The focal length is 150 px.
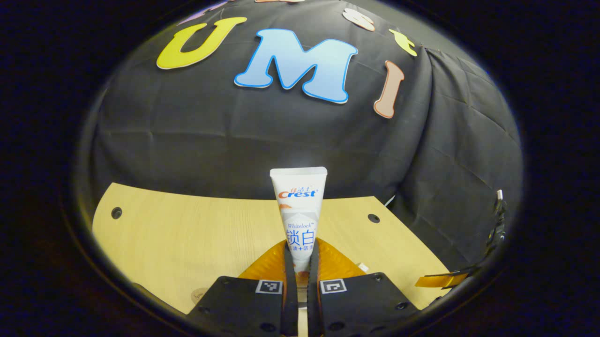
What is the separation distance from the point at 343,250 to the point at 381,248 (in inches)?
5.75

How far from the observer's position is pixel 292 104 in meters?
0.547

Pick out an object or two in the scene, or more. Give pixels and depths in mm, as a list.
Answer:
- white toothpaste tube (298, 205): 89 mm

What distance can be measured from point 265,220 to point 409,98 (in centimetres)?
114.0

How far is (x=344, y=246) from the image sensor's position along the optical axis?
0.361 metres

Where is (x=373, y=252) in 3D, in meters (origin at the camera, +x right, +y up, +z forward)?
(0.221, -0.282, 0.345)

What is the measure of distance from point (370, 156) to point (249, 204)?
666 mm

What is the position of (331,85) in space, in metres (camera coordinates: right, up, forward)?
(0.131, 0.406, 0.529)

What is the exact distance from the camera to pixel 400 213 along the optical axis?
0.876m

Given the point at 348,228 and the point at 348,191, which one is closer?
the point at 348,228

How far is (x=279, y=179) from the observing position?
0.084 meters

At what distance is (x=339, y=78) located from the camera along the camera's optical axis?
1.716 feet

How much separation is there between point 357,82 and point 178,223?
93.6 cm

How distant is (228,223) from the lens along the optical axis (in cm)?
35.6

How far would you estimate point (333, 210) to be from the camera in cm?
53.1

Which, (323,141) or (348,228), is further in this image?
(323,141)

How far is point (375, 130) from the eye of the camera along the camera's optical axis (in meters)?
0.704

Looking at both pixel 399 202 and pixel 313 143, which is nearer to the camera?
pixel 313 143
